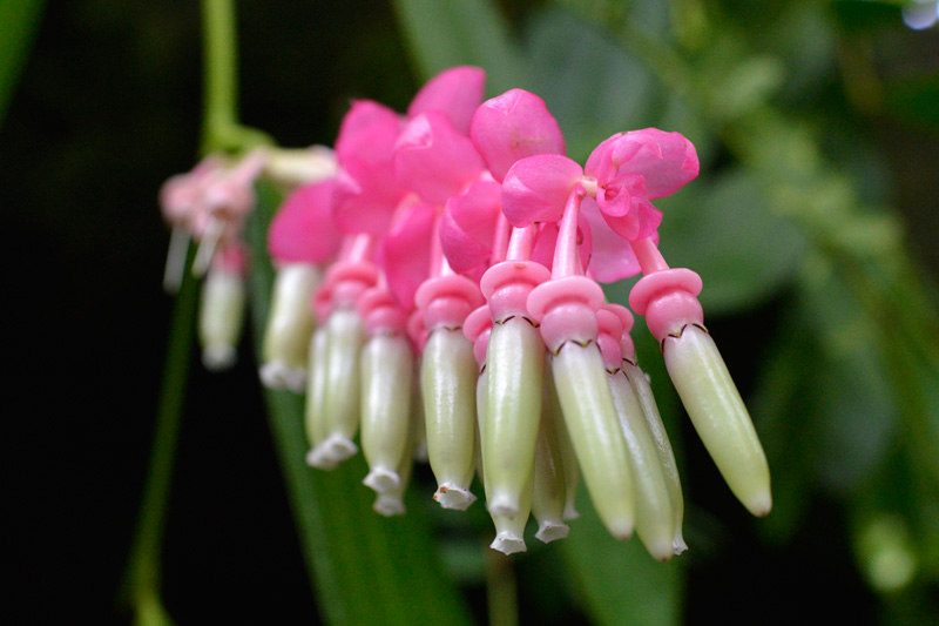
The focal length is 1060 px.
Does the inflorescence at column 475, row 311 have a width larger than 2.2cm? (yes/no)
Answer: yes
how long is the pale green tube at column 596, row 433 actually, not in the image
Answer in cm. Tell me briefly.
Answer: Roughly 2cm.
What's the distance to the pale green tube at column 596, row 433 from the camera position, in cm? Tell me briefly.
Answer: Depth: 11cm.
